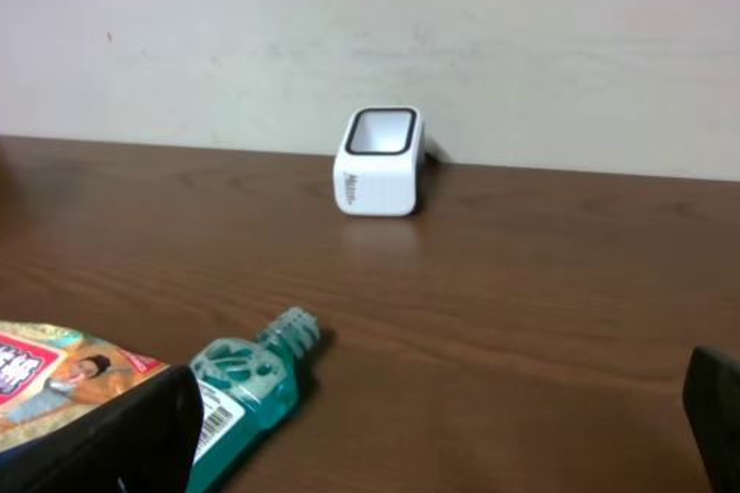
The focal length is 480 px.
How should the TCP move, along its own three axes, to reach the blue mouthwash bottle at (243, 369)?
Left: 11.2 cm / down: 12.4 cm / forward: 14.9 cm.

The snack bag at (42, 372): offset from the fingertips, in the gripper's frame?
Left: 24.2 cm / down: 13.5 cm / forward: 15.6 cm.

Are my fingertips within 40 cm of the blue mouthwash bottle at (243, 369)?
Yes.

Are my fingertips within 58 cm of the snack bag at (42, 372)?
Yes.

